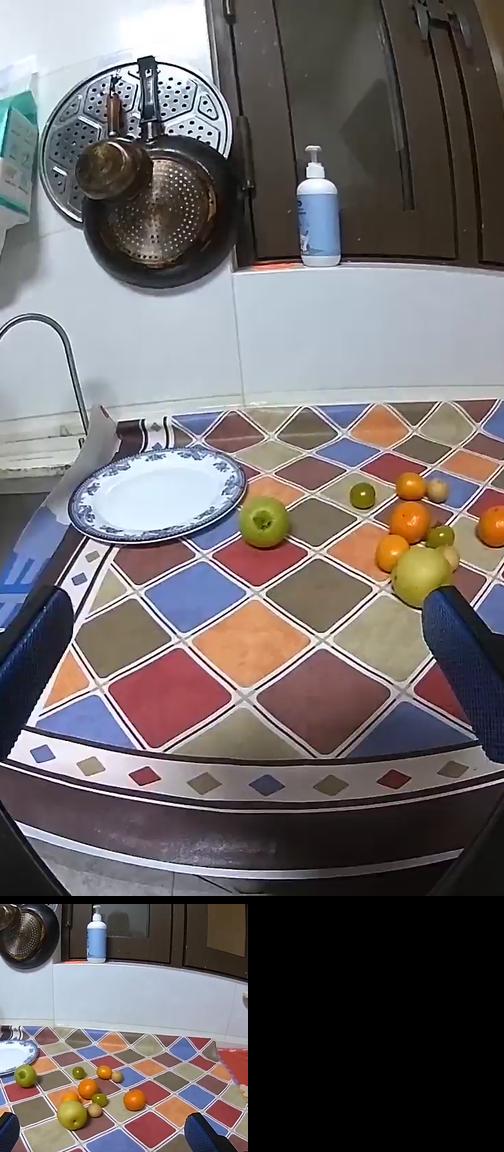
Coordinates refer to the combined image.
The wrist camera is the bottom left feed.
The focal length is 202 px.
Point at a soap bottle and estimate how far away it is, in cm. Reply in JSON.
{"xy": [96, 937], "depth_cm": 51.9}
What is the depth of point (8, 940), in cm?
49.7
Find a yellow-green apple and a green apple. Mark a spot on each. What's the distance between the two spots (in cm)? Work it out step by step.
Yellow-green apple: pixel (71, 1115), depth ≈ 30.3 cm
Green apple: pixel (25, 1076), depth ≈ 39.8 cm
Offset across the image ≈ 12.4 cm
Depth offset = 39.8 - 30.3 = 9.5 cm
Straight-line distance = sqrt(offset across the image^2 + depth offset^2) = sqrt(12.4^2 + 9.5^2) = 15.6 cm
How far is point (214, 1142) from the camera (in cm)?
7.6
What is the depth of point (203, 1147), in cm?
8.3
